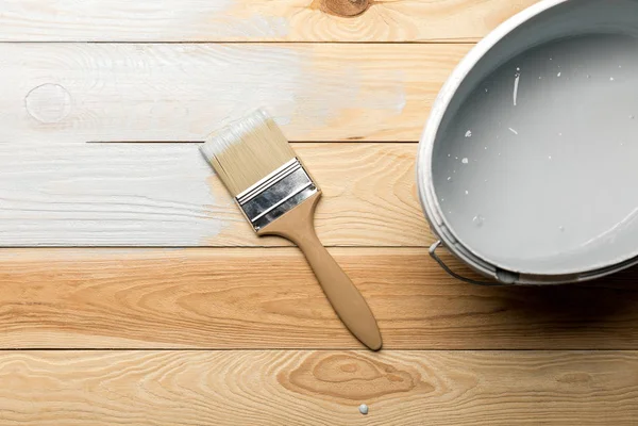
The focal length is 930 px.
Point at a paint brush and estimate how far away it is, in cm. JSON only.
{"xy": [285, 208], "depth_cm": 79.3}
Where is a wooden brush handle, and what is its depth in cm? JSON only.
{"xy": [328, 272], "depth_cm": 79.0}
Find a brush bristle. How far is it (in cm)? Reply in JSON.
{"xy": [247, 151], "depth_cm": 79.6}
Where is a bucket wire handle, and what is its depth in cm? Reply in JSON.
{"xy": [452, 272], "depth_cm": 77.9}
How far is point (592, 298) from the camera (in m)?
0.805
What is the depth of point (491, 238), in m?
0.735
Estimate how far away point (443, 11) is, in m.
0.825
